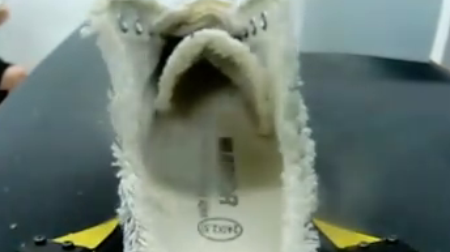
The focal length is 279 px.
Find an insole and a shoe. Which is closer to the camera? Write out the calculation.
Insole: pixel (219, 209), depth ≈ 11.1 cm
Shoe: pixel (206, 145), depth ≈ 13.6 cm
Comparison: 11.1 < 13.6
Closer: insole
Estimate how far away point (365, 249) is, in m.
0.073
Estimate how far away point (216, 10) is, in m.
0.168
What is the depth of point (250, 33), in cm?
14.0
